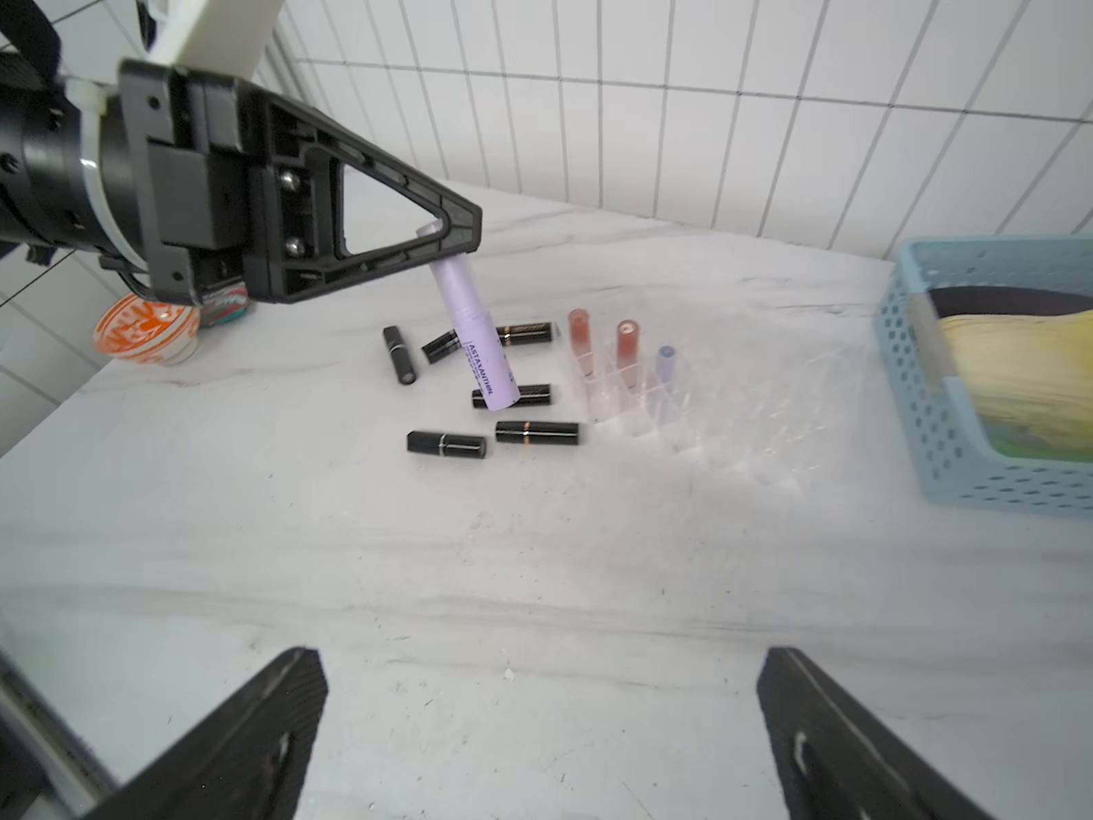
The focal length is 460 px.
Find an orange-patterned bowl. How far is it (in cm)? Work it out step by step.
Pixel: (143, 331)
Edge pixels: (98, 322), (196, 340)
Apparent size = √((196 - 98)² + (340 - 322)²) = 100 px
Real size ≈ 11.5 cm
Distance from the camera = focal length · real size / apparent size = 460 · 11.5 / 100 = 52.9 cm
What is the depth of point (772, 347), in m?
0.467
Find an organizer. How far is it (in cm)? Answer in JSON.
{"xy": [953, 480], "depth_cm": 33.2}
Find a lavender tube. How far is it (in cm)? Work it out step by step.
Pixel: (475, 329)
Edge pixels: (447, 258), (506, 406)
Apparent size = √((506 - 447)² + (406 - 258)²) = 159 px
Real size ≈ 7.4 cm
Distance from the camera = focal length · real size / apparent size = 460 · 7.4 / 159 = 21.4 cm
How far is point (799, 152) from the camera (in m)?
0.496
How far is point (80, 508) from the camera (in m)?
0.477
